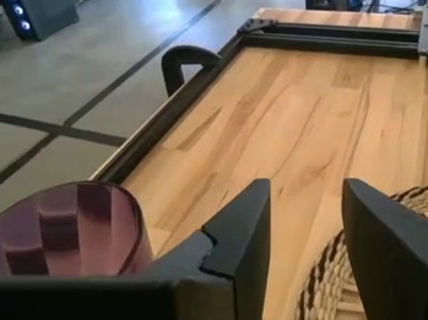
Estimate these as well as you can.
For the gripper to line up with the purple cup located at 50,230, what vertical move in the end effector's frame is needed?
(A) up by 7.7 centimetres
(B) down by 7.7 centimetres
B

Does the purple cup located at 50,230 lie on the left-hand or right-hand side of the gripper?
(A) right
(B) left
B

Compute the distance along the gripper's forward axis from the finger tips to the purple cup located at 50,230.
(A) 19.5 centimetres
(B) 9.8 centimetres
B

